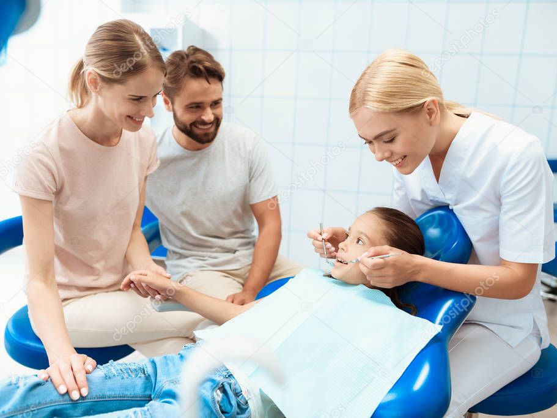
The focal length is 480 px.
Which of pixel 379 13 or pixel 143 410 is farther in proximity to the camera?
pixel 379 13

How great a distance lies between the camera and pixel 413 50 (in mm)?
2601

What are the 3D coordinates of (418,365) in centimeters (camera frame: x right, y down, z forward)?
(28, 31, 95)

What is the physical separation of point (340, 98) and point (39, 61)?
1819 mm

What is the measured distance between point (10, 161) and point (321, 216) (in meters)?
1.95

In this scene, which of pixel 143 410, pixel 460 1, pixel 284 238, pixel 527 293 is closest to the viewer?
pixel 143 410

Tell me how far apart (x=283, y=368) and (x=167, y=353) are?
1.63 ft

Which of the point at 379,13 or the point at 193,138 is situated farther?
the point at 379,13

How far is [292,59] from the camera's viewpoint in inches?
107

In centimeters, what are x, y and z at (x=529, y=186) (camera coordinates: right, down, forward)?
(54, -5, 103)

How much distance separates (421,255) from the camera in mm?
1211

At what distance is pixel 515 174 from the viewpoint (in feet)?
3.42

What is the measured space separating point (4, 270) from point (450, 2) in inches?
115

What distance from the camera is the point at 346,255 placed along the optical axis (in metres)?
1.21

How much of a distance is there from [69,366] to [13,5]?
8.91 ft

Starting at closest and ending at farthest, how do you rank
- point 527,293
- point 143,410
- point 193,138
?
1. point 143,410
2. point 527,293
3. point 193,138

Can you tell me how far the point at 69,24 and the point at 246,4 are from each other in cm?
104

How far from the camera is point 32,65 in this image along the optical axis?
2905mm

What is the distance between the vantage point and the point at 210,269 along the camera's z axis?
164 centimetres

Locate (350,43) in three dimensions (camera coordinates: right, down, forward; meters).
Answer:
(0.39, -0.91, 2.65)

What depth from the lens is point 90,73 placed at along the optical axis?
1.21 meters

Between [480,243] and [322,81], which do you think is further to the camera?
[322,81]

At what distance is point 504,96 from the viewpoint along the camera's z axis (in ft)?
8.43
